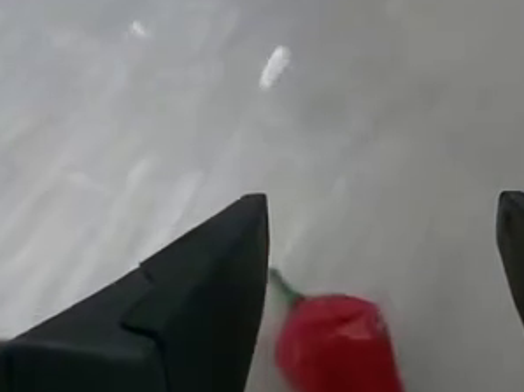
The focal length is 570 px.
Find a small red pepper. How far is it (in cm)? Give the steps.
Location: (333, 342)
Edge pixels: (280, 369), (389, 340)
Size in pixels = √((389 − 280)² + (369 − 340)²) = 113 px
Real size ≈ 2.6 cm
Depth = focal length × real size / size in pixels = 570 × 2.6 / 113 = 13.1 cm
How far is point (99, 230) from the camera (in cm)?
14.7
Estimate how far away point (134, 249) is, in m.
0.15
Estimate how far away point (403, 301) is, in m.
0.15
